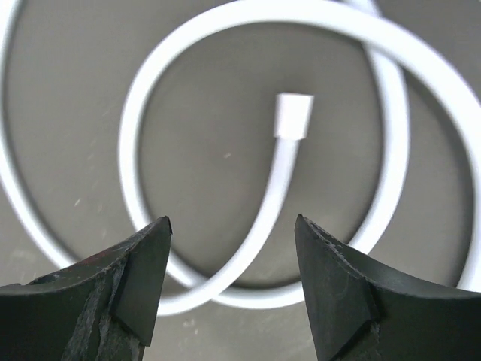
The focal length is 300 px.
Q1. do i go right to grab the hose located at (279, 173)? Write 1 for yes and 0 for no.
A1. 1

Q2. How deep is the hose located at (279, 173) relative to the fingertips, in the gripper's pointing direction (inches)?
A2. 2.2in.

